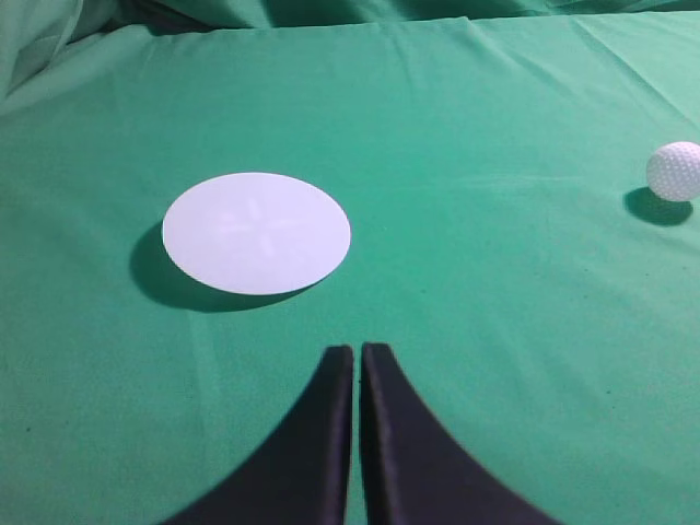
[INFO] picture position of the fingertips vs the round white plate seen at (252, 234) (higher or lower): lower
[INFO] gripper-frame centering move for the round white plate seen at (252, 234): left by 7 cm and down by 4 cm
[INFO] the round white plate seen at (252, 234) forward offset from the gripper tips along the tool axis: 22 cm
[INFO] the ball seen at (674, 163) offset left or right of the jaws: right by 20 cm
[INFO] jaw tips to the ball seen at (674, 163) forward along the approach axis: 24 cm
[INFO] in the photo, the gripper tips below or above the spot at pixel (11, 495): above
